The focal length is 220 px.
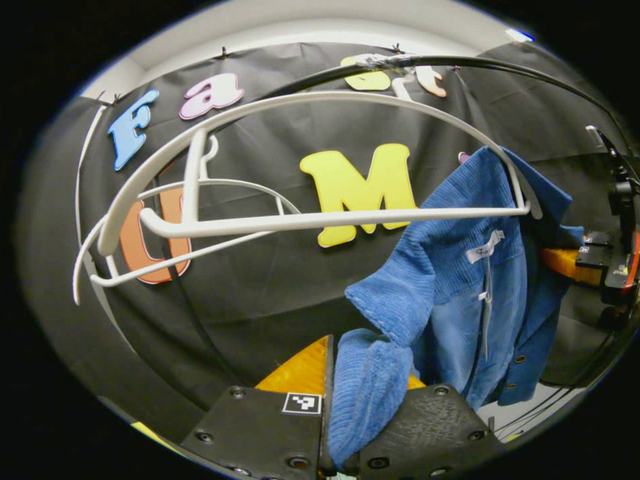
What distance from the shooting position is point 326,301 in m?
0.573

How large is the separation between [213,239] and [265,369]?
0.481 metres

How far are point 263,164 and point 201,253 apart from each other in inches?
15.01

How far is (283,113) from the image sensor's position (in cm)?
50.3

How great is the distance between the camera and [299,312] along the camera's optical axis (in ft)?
1.838

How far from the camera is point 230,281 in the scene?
0.524 m

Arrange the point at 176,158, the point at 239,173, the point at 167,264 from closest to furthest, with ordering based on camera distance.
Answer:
the point at 167,264 < the point at 176,158 < the point at 239,173

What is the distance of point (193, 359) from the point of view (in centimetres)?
51.3

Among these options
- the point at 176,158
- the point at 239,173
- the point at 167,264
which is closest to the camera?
the point at 167,264

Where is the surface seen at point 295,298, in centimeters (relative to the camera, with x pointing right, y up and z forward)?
(-6.8, -18.0, 55.9)

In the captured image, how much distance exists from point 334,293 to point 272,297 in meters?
0.172

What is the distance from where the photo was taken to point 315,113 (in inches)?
20.56

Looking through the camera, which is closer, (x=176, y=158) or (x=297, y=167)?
(x=176, y=158)

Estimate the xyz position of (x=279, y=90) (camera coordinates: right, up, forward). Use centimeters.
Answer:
(-4.4, 16.6, 15.7)

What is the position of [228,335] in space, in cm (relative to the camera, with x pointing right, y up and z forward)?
(-27.5, -31.2, 52.5)

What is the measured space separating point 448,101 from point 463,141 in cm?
22.5

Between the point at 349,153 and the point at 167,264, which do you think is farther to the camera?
the point at 349,153

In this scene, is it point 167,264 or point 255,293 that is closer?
point 167,264

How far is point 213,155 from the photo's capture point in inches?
9.99

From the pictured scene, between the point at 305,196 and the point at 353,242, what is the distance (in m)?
0.194

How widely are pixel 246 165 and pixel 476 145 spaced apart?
0.840 m

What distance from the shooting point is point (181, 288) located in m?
0.319

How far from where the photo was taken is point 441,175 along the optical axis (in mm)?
598
